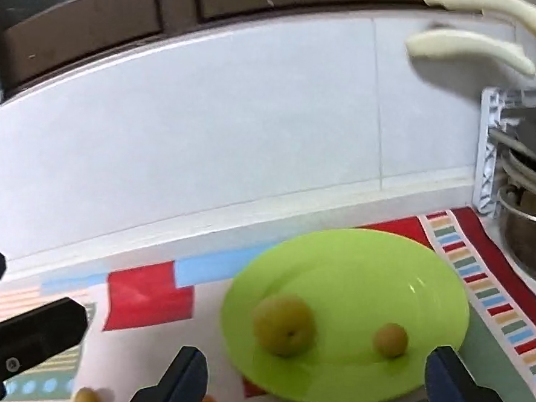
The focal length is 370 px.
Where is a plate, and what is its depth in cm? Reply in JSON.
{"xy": [359, 279], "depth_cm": 36.7}
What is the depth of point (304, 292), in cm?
36.0
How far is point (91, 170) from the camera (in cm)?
34.4
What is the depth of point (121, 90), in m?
0.31
